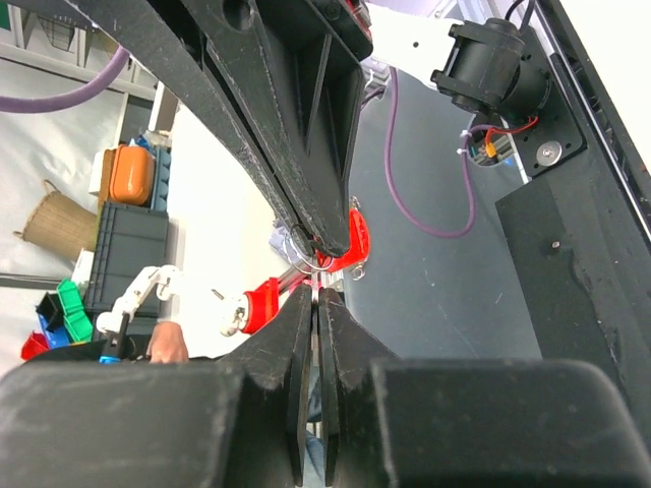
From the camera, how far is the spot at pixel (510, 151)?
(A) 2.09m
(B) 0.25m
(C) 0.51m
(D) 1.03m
(C)
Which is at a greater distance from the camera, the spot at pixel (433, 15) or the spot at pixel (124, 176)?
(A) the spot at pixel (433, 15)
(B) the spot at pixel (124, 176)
(B)
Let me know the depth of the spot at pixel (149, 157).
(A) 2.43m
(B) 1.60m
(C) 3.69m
(A)
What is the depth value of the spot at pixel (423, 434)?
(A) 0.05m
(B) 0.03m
(B)
